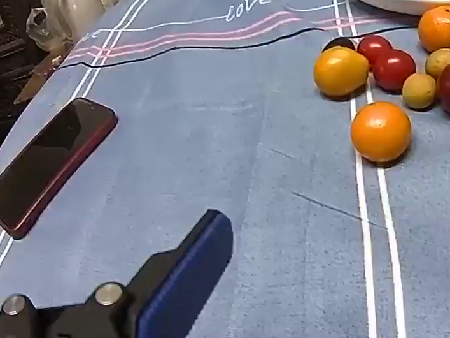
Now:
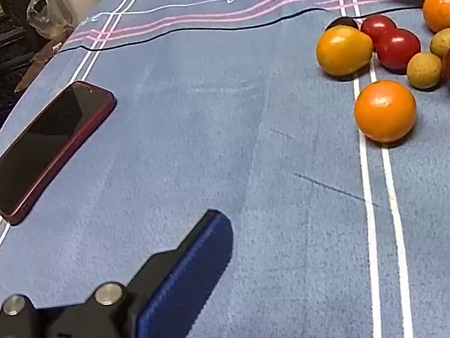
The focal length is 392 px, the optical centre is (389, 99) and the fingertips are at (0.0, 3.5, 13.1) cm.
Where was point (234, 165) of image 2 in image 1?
[234, 183]
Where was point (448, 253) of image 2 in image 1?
[441, 269]
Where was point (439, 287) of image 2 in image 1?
[432, 303]
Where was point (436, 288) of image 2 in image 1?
[429, 304]
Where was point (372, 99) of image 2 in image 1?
[367, 121]
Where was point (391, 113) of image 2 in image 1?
[386, 134]
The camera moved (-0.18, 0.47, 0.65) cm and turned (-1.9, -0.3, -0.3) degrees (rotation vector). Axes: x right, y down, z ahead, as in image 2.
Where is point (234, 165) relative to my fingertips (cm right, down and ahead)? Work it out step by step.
In image 1: (234, 183)
Lens distortion: too large to triangulate
Depth by eye ≈ 23.0 cm
Right of the camera ≈ -9.8 cm
Down from the camera ≈ 4.1 cm
From the fingertips = (right, down, depth) - fingertips = (-9.8, 4.1, 23.0) - (0.0, 3.5, 13.1) = (-9.8, 0.6, 9.9) cm
Is that point where the fingertips would close? no
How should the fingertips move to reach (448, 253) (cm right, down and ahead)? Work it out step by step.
In image 1: (441, 269)
Lens distortion: too large to triangulate
Depth by eye ≈ 17.5 cm
Right of the camera ≈ 2.8 cm
Down from the camera ≈ 7.3 cm
From the fingertips = (right, down, depth) - fingertips = (2.8, 7.3, 17.5) - (0.0, 3.5, 13.1) = (2.8, 3.8, 4.4) cm
Is that point where the fingertips would close? no
